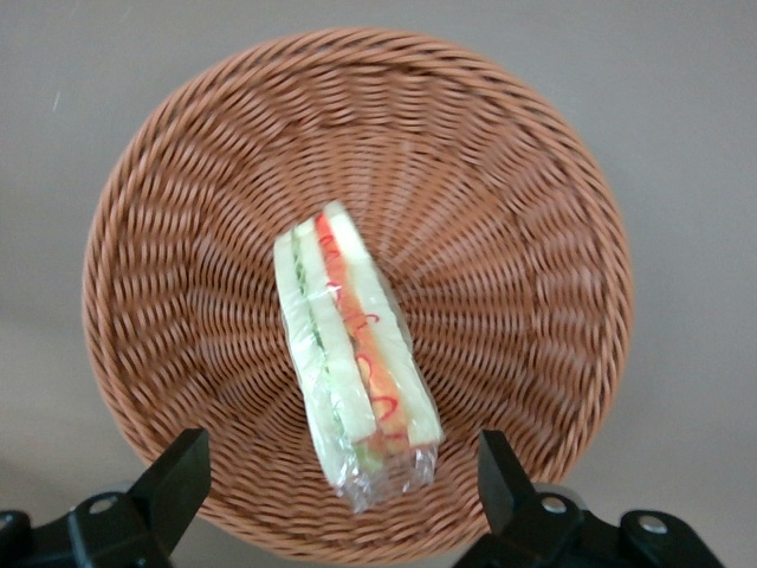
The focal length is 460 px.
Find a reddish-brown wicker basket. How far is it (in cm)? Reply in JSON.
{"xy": [508, 236], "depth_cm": 27.9}
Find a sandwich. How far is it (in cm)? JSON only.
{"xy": [348, 356], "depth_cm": 18.3}
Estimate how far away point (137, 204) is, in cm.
24.6
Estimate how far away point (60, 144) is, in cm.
29.1
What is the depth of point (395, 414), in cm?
17.5
